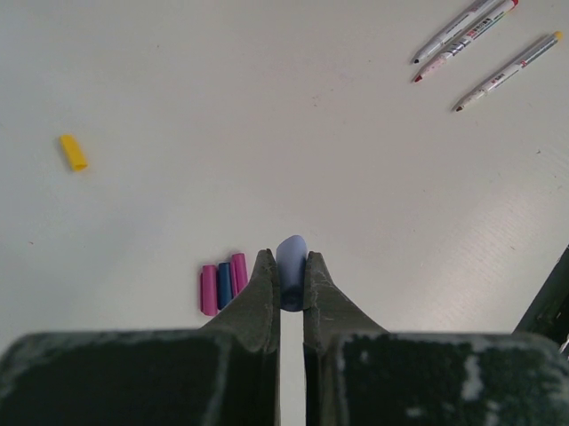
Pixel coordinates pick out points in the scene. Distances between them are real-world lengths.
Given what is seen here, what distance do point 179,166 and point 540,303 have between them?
1.128ft

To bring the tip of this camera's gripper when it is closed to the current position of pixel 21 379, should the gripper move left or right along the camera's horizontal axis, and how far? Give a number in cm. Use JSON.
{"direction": "left", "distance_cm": 2.7}

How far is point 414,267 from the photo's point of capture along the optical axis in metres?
0.329

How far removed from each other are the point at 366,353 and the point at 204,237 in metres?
0.306

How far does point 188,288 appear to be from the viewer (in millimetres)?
323

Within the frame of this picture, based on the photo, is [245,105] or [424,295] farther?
[245,105]

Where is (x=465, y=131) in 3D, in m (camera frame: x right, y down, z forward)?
(0.168, -0.076, 0.347)

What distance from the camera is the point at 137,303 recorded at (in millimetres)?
321

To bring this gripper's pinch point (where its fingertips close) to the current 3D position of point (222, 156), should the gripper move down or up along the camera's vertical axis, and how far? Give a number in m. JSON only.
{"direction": "up", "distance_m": 0.068}

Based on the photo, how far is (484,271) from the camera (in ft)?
1.080

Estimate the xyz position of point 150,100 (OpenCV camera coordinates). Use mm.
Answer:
(-120, -101, 347)

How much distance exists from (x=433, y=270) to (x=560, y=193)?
5.63 inches

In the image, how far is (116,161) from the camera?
1.109 feet

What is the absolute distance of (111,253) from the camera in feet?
1.071

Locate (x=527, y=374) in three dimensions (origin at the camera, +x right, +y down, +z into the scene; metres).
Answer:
(0.021, 0.014, 0.031)

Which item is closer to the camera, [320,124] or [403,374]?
[403,374]

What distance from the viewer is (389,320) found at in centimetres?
32.2

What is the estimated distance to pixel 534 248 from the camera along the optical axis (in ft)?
1.092

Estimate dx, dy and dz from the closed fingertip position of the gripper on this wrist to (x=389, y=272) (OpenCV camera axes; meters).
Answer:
(0.087, 0.034, 0.178)

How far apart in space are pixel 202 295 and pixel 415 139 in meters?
0.233

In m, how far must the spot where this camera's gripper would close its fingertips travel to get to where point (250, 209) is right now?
0.189

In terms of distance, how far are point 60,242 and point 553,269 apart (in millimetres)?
432

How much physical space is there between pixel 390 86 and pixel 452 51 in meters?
0.068

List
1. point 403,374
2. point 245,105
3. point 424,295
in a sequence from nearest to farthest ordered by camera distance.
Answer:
point 403,374 < point 424,295 < point 245,105

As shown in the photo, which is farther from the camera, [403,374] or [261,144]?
[261,144]

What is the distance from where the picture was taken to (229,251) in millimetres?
328

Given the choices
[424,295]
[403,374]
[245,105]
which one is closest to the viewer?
[403,374]
